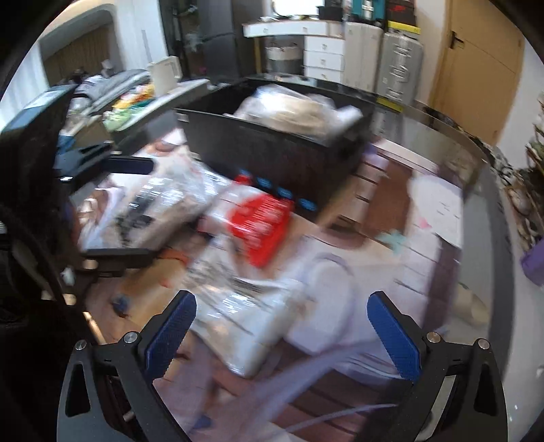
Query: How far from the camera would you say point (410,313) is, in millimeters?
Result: 124 mm
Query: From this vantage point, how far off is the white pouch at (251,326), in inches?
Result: 4.6 in
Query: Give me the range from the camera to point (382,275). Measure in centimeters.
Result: 14.3 cm
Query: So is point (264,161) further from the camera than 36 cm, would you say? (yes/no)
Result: no
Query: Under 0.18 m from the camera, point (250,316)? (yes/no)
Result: yes
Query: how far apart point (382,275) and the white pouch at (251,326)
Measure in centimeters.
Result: 10.1 cm
